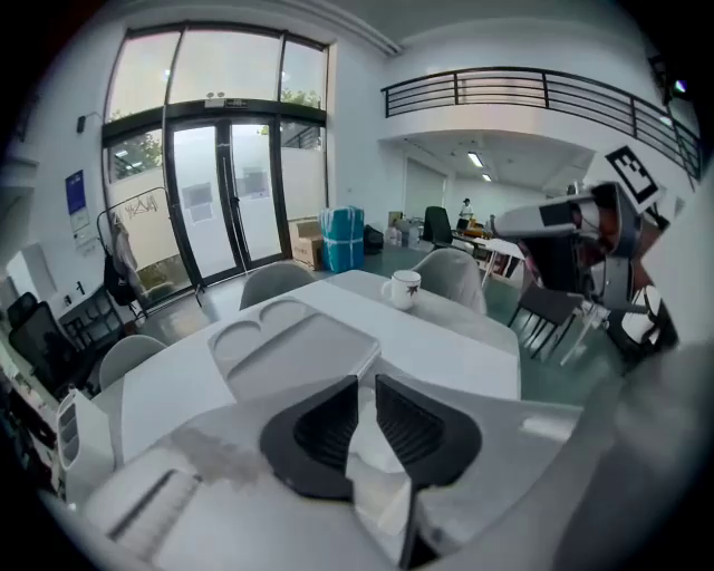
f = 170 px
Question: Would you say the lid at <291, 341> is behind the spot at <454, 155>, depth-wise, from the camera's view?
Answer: nope

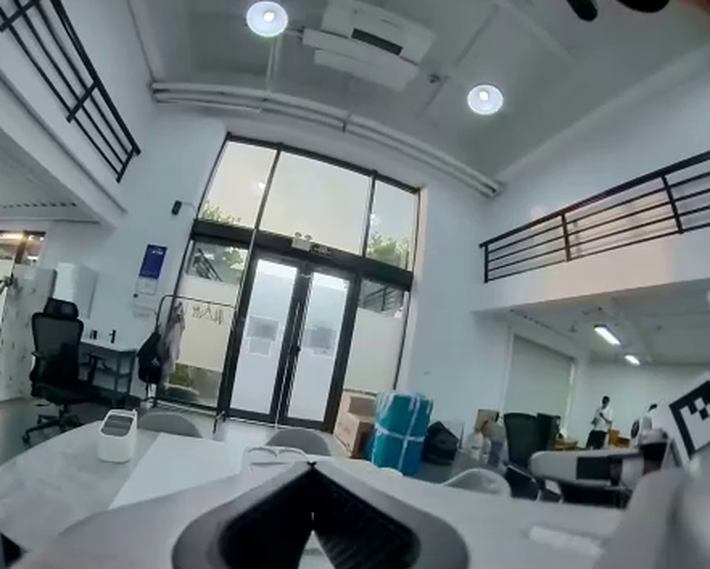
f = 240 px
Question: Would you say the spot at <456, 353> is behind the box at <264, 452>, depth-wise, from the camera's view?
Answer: yep

